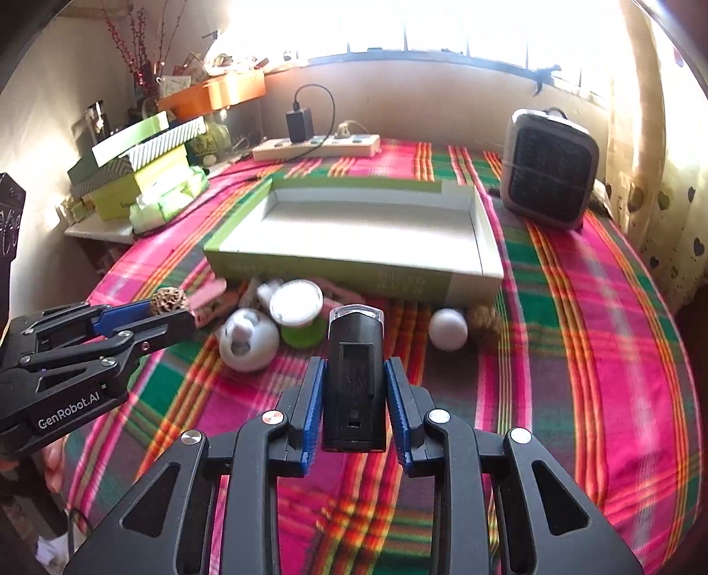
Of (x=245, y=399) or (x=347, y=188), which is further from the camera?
(x=347, y=188)

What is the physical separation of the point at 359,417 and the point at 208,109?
657 mm

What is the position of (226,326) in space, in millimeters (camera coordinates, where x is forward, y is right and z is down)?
(170, -85, 20)

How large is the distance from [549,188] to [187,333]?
14.25 inches

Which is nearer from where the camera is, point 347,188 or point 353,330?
point 353,330

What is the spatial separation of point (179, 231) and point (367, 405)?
356 mm

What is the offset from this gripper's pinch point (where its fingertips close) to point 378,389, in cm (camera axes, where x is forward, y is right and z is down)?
(-2.6, 0.9, 0.0)

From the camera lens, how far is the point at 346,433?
0.095 meters

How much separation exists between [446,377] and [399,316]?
0.056 m

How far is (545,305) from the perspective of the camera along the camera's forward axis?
186mm

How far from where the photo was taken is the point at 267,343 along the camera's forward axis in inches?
6.74

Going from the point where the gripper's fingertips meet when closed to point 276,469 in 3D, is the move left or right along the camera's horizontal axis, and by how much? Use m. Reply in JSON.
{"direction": "left", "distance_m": 0.023}

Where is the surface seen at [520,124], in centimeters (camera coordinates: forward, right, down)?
(21.2, 18.6, -19.0)

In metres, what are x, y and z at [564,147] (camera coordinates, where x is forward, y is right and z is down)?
(0.191, 0.227, -0.160)

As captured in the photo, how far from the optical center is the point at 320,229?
275mm

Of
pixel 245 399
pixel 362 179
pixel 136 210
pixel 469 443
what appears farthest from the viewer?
pixel 136 210

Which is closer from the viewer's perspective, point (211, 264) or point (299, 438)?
point (299, 438)

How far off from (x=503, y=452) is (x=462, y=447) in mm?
15

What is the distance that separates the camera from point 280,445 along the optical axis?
7.0 centimetres

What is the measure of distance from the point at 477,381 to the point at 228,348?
0.160 meters

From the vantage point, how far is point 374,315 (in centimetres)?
12.8

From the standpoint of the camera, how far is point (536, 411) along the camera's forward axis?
0.431ft

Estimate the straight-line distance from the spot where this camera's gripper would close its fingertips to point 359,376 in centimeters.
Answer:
2.4

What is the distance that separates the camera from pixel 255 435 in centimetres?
6.9

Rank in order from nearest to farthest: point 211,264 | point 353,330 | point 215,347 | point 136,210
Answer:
point 353,330 < point 215,347 < point 211,264 < point 136,210

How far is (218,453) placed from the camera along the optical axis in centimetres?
6.4

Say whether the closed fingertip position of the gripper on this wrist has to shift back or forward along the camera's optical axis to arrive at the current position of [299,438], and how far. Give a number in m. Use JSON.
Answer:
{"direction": "back", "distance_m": 0.057}
